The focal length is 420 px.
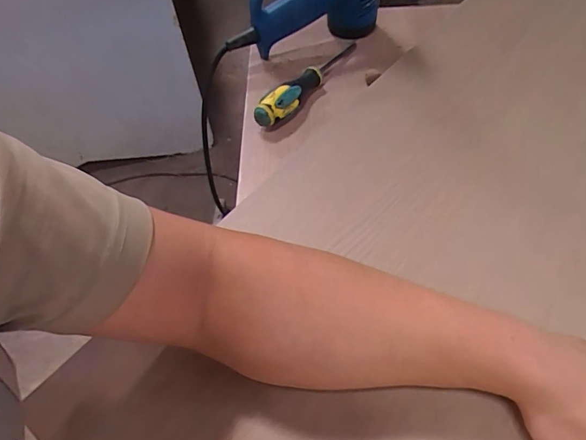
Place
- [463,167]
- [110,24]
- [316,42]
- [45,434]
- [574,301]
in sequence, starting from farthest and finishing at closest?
1. [110,24]
2. [316,42]
3. [463,167]
4. [574,301]
5. [45,434]

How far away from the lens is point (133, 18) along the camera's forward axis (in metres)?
1.346

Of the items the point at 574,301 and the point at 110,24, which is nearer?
the point at 574,301

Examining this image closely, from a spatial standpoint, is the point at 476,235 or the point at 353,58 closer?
the point at 476,235

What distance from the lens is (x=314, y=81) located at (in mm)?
535

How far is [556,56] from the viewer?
500mm

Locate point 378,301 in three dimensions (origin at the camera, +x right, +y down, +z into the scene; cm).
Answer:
(5.6, 5.3, 26.9)

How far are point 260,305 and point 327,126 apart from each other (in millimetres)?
295

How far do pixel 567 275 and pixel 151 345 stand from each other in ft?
1.127

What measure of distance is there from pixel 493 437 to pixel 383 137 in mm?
307

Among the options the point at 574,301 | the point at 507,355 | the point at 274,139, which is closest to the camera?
the point at 507,355

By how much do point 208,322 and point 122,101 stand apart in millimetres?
1532

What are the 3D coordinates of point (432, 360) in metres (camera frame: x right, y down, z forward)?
(0.088, 0.089, 0.260)

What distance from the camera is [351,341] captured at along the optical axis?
0.259 meters

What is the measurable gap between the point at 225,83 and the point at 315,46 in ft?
4.993

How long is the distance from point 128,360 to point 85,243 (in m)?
0.142

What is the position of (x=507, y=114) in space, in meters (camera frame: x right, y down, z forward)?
(0.239, -0.118, 0.456)

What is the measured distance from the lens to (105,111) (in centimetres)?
164.1

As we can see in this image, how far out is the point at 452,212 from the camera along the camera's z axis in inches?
15.35

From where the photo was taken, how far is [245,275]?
26.6cm

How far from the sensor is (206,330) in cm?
26.3

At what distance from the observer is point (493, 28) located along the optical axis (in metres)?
0.546

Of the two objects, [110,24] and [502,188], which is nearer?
[502,188]
